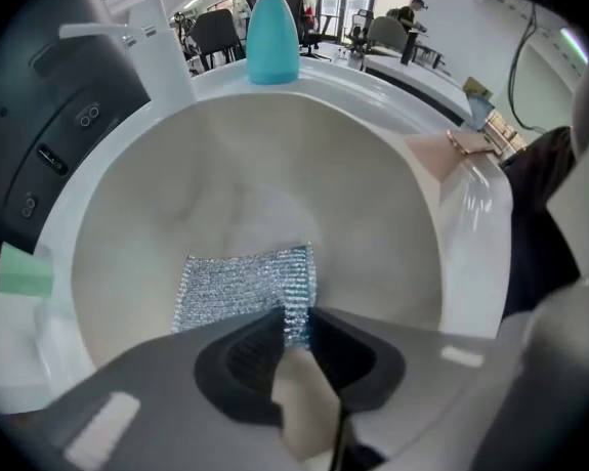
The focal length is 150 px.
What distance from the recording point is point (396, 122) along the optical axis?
0.155 meters

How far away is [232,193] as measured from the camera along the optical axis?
180 mm

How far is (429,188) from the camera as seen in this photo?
0.294 feet

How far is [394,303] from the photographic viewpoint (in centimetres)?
10.3

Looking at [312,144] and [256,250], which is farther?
[256,250]

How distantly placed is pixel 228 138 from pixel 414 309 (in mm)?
235

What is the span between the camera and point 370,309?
119mm

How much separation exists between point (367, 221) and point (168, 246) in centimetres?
21.7

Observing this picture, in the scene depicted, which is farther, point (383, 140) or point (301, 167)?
point (301, 167)

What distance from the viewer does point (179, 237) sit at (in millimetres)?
160

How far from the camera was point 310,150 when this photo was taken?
0.481ft

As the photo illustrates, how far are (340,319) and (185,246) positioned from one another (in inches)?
7.04

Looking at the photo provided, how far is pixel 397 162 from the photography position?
101mm

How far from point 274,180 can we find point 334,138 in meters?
0.082

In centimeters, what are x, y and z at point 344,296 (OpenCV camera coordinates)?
(4.9, 6.0, 14.2)

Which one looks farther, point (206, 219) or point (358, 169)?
point (206, 219)

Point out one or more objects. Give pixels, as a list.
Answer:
- green sponge (26, 271)
- silver mesh scrubber (243, 286)

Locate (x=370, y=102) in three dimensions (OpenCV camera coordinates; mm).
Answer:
(109, -190, 166)
